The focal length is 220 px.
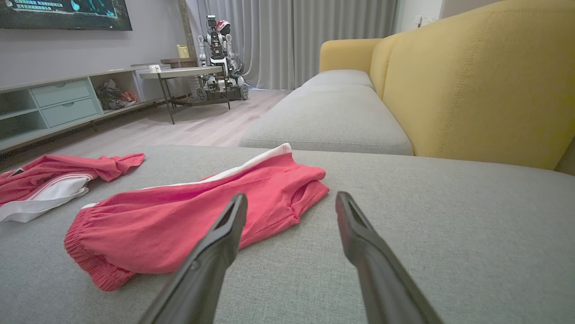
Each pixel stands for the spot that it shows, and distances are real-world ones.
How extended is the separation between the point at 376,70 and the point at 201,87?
7.301 ft

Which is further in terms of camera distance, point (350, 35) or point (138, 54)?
point (350, 35)

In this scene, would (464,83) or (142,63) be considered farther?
(142,63)

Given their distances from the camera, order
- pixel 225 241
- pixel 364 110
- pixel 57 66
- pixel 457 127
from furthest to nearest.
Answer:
pixel 57 66 > pixel 364 110 > pixel 457 127 > pixel 225 241

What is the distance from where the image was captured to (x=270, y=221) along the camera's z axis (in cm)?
26.1

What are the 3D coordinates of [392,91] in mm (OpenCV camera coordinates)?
(531, -354, 1116)

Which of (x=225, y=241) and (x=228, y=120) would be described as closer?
(x=225, y=241)

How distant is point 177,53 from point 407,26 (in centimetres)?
282.2

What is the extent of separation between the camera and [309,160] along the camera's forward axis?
0.449 m

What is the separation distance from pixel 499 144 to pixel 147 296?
70.5 centimetres

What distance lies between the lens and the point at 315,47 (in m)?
3.341

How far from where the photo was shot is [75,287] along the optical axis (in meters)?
0.233

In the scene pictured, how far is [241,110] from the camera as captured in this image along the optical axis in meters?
2.472

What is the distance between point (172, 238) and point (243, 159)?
24.9 centimetres

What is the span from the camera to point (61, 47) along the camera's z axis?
1797 mm

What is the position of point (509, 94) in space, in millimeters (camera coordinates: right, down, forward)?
(466, -141, 450)

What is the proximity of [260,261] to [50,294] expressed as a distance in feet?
0.771

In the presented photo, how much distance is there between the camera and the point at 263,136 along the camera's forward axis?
0.719m

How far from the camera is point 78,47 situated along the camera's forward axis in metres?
1.923

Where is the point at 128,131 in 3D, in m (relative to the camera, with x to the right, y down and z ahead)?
(-1.417, -0.269, 1.972)

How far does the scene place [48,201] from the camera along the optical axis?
0.340 m

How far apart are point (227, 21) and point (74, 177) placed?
3.832 m

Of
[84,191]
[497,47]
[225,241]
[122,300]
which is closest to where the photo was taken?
[225,241]
